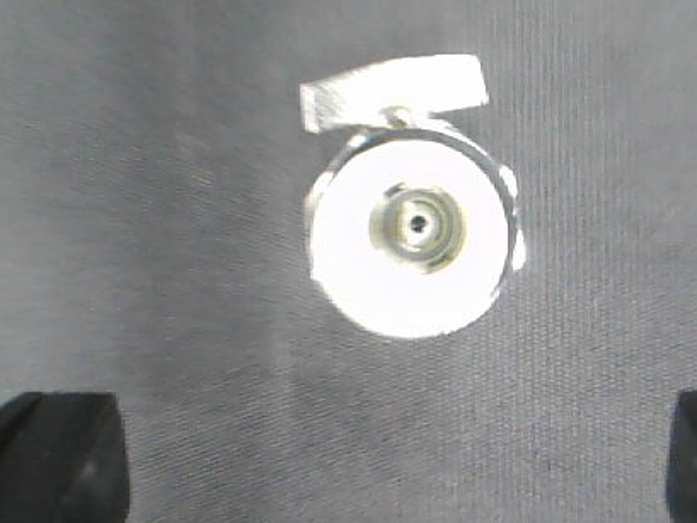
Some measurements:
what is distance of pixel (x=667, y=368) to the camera Approximately 26.1 cm.
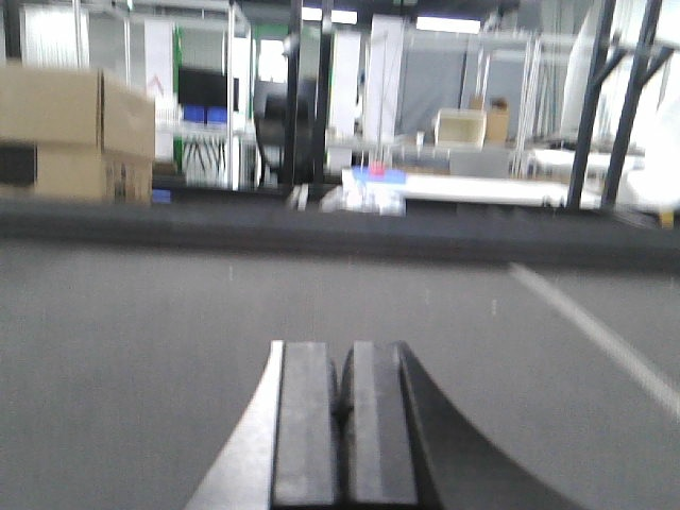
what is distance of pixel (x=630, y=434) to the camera Approximately 46.2 cm.
